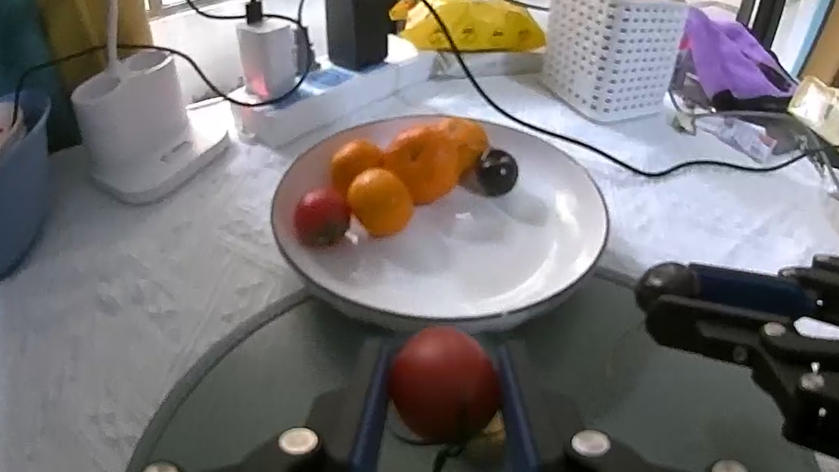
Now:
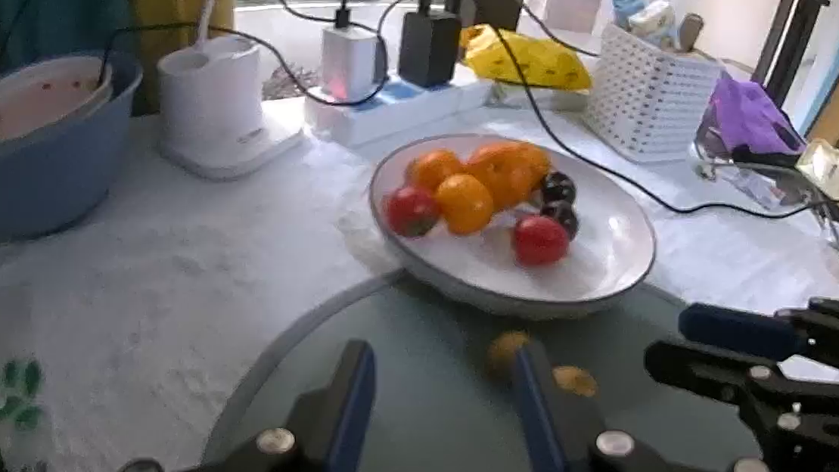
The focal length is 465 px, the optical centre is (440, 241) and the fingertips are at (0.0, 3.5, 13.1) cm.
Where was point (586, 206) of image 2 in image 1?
[530, 185]
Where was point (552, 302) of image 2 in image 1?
[476, 315]
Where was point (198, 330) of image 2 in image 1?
[114, 371]
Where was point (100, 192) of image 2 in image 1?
[31, 233]
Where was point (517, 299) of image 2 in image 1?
[427, 316]
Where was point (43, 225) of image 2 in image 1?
out of view
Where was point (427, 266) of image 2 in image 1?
[320, 287]
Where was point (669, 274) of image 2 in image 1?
[637, 253]
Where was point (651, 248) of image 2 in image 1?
[603, 230]
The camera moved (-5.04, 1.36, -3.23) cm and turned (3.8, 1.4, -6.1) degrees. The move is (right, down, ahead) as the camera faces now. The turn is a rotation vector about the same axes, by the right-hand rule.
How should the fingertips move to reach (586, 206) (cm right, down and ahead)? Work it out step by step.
Match in image 1: (530, 185)
Lens distortion: small
Without the rotation = (530, 185) rotated by (-3.8, -1.4, 6.1) degrees = (522, 225)
Shift in x = 522 - 586 = -64 px
Pixels from centre = 522 - 440 = 82 px
Depth = (focal length × move right - pixels from centre × move ahead) / shift = (465 × (-5.04) - 82 × (-3.23)) / (-64) = (-2343.6 - (-264.86)) / (-64) = -2078.74 / (-64) = 32.5 cm
Right of the camera ≈ 10.6 cm
Down from the camera ≈ -2.6 cm
From the fingertips = (right, down, depth) - fingertips = (10.6, -2.6, 32.5) - (0.0, 3.5, 13.1) = (10.6, -6.1, 19.4) cm
If I closed now, would that point be between the fingertips? no
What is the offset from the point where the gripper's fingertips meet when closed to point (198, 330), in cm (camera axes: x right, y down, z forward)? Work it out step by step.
Match in image 1: (114, 371)
Lens distortion: too large to triangulate
Depth by eye ≈ 20.2 cm
Right of the camera ≈ -11.8 cm
Down from the camera ≈ 4.3 cm
From the fingertips = (right, down, depth) - fingertips = (-11.8, 4.3, 20.2) - (0.0, 3.5, 13.1) = (-11.8, 0.8, 7.1) cm
If I closed now, would that point be between the fingertips? no
